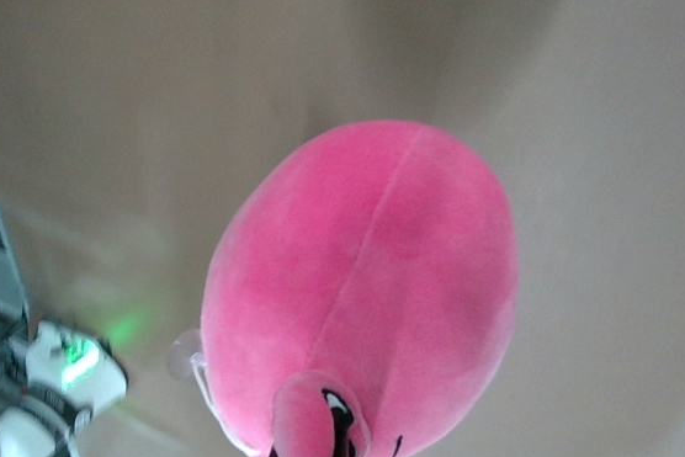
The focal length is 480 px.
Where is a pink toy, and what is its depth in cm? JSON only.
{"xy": [360, 281], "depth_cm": 16.2}
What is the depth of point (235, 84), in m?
0.52
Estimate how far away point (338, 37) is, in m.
0.45
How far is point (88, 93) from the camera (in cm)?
60.3
